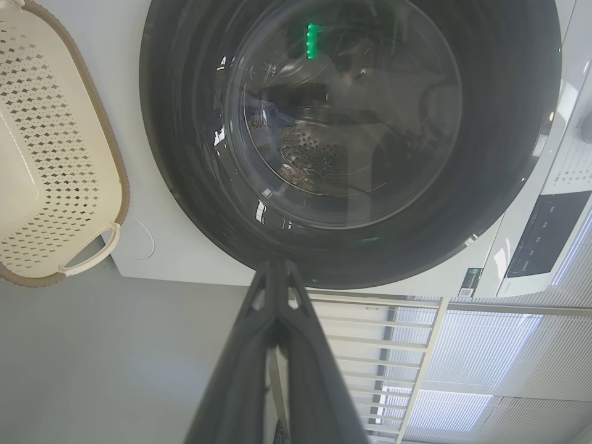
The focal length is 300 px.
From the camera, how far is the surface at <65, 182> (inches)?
16.9 in

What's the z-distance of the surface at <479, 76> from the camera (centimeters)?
32.2 cm

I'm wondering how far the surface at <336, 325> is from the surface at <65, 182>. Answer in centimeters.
137.7 cm

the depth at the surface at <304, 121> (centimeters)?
40.9 cm

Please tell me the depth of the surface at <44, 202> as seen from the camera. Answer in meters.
0.428 m

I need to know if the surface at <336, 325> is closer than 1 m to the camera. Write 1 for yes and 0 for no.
0

